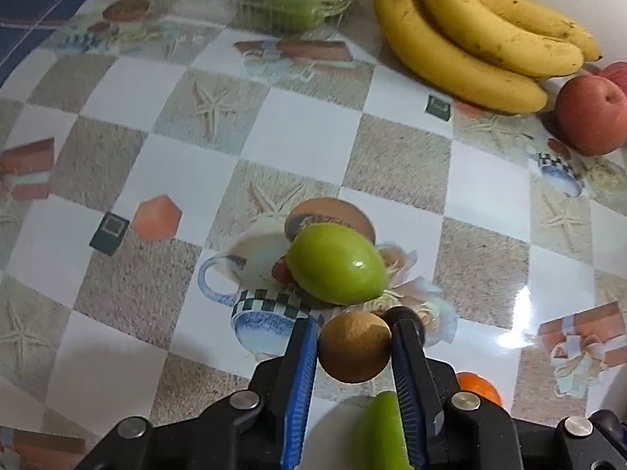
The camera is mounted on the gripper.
Operator: Is the 0.02 m finger gap wide enough to fit the green round fruit at pixel 334,264? (yes/no)
Robot: no
Operator: Toward the green round fruit at pixel 334,264: does the tan round fruit at pixel 355,341 go closer to the camera or farther from the camera?
Robot: farther
Operator: To bring the green round fruit at pixel 334,264 over to the tan round fruit at pixel 355,341, does the robot need to move it down or up in the image?
Robot: down
